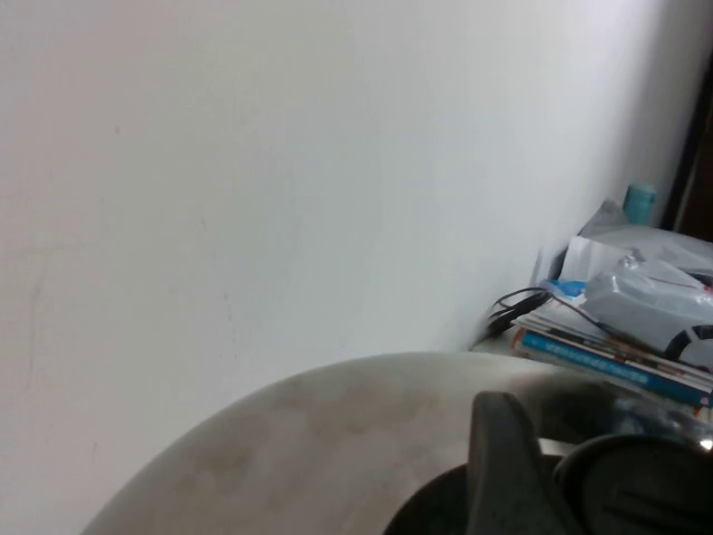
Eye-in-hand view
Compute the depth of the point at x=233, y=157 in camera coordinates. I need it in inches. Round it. About 18 inches
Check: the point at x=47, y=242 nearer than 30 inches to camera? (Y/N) Y
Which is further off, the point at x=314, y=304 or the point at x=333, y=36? The point at x=314, y=304
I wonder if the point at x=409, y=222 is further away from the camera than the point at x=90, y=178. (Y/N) Y
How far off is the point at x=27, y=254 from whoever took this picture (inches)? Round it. About 14 inches
